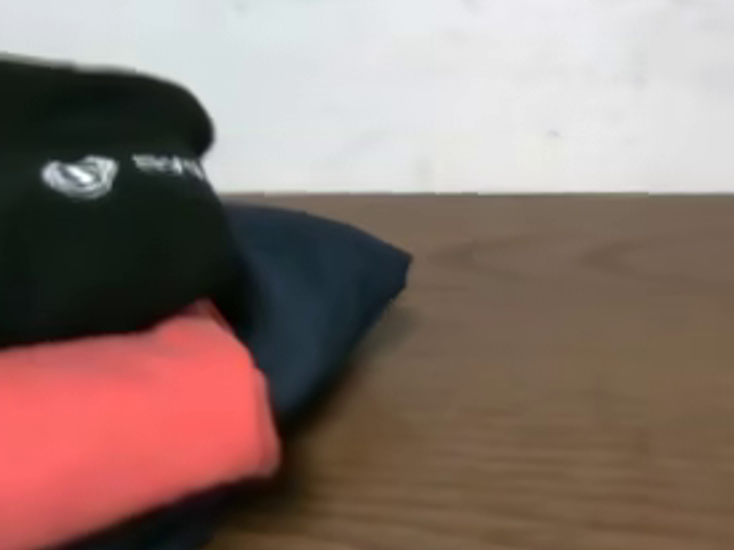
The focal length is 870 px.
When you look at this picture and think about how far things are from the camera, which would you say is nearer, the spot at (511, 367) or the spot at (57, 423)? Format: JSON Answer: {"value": "spot at (57, 423)"}
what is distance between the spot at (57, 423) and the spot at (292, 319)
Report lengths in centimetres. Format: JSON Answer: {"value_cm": 12.1}
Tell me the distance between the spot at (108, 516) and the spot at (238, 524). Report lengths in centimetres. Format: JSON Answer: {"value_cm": 8.0}
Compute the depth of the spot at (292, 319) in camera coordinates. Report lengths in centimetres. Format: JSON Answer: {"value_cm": 37.3}
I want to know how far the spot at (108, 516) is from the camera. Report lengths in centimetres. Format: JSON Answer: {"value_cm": 27.5}
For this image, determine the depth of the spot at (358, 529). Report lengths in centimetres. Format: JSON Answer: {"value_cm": 33.5}
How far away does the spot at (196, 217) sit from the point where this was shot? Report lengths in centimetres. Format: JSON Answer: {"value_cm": 33.1}
